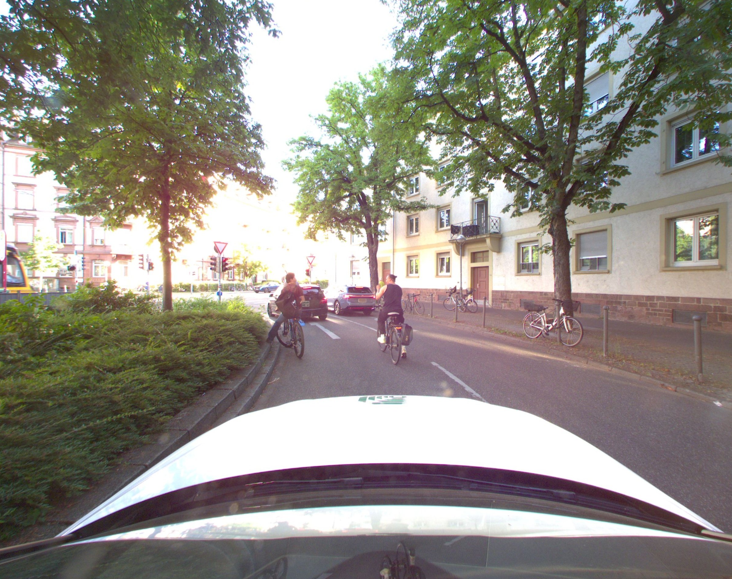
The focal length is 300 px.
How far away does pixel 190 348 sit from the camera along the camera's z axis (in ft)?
13.9

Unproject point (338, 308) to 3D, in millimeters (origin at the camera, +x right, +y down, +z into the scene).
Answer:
(-1315, 896, 14513)

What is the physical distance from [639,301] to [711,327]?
195 centimetres

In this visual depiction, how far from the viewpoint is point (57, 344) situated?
463cm

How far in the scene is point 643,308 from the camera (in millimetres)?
9475

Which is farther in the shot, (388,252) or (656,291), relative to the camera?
(388,252)

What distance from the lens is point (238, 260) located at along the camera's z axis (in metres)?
53.1

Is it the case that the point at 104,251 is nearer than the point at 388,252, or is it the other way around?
the point at 388,252

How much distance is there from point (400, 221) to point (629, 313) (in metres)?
15.8

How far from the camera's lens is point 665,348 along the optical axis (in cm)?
620

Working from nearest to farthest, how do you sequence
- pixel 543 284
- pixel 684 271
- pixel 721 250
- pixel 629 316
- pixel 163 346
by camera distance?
pixel 163 346 < pixel 721 250 < pixel 684 271 < pixel 629 316 < pixel 543 284

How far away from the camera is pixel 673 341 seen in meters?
6.85

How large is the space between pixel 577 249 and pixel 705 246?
3731 millimetres

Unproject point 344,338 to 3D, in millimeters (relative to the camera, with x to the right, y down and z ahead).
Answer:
(-582, 1352, 8336)

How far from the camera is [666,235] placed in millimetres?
8873

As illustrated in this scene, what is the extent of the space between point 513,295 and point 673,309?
6.37 metres

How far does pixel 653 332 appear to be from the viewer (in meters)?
7.99

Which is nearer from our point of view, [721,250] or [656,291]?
[721,250]

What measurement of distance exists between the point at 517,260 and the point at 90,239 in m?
45.1

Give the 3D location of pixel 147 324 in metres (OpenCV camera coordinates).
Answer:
(-4.15, 0.64, 5.86)

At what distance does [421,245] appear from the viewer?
21.3 meters

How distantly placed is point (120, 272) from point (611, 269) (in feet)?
153

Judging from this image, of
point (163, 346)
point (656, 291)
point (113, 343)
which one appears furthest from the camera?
point (656, 291)
